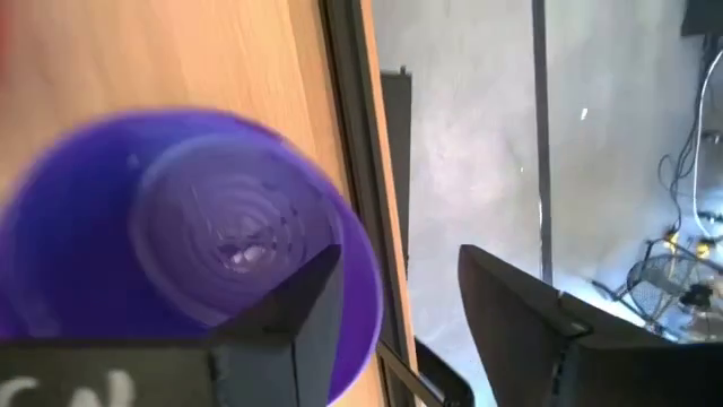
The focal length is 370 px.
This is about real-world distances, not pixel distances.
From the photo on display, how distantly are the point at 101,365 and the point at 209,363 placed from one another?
0.033 ft

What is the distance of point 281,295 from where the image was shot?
0.237 feet

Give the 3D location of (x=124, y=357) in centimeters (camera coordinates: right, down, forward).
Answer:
(-2.2, 1.5, 3.4)

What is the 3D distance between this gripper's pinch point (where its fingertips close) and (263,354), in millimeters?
65

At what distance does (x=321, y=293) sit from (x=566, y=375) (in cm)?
4.5

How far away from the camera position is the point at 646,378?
0.045 metres

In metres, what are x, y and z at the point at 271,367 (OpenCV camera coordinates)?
(-0.013, 0.024, 0.053)

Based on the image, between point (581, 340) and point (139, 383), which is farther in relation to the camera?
point (581, 340)

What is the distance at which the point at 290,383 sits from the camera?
0.200ft

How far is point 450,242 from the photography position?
1405mm

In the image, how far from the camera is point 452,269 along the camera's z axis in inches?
56.00

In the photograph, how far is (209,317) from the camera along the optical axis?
0.203 metres

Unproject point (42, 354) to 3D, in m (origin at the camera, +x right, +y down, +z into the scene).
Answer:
(-0.030, 0.014, 0.034)

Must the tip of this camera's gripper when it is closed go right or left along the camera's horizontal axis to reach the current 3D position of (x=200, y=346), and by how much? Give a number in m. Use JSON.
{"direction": "left", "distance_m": 0.026}

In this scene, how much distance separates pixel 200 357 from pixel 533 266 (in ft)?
5.896

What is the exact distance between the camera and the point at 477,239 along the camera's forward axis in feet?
4.792

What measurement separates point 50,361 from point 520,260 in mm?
1730

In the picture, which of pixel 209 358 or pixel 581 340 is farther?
pixel 581 340

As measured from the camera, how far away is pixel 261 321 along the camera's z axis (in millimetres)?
61

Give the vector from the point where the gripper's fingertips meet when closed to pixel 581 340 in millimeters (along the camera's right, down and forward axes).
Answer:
(24, 3, -53)

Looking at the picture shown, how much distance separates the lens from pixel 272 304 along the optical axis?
68mm

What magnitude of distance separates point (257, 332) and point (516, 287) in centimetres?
5.2
